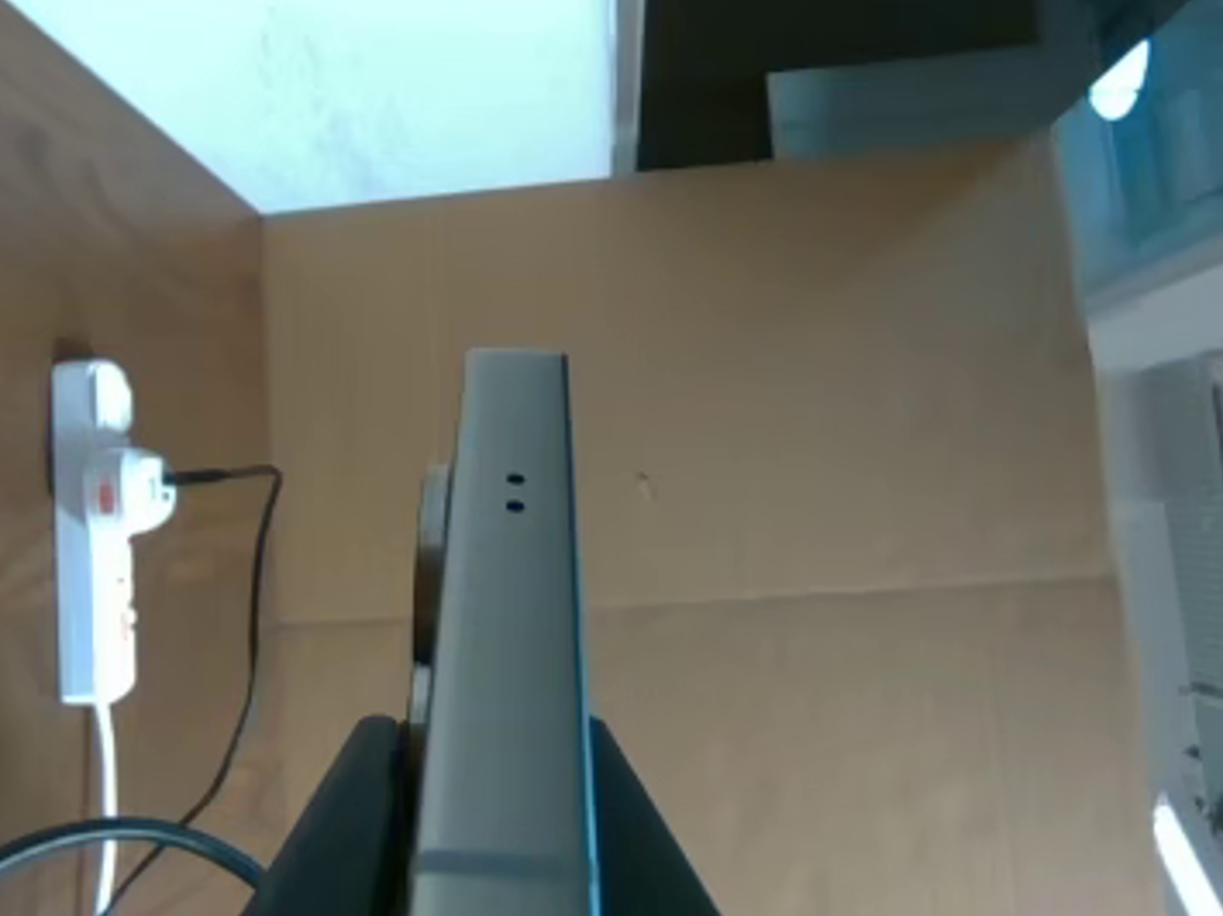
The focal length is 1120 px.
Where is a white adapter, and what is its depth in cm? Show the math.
Position in the image: (108, 476)
Edge pixels: (107, 362), (121, 696)
Size in the image = √((121 − 107)² + (696 − 362)²) = 334 px
True size ≈ 20.7 cm
Distance from the camera = focal length × true size / size in the image = 1120 × 20.7 / 334 = 69.4 cm
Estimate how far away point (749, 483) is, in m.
1.021
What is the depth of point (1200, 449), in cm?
285.4
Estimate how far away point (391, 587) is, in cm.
108.0
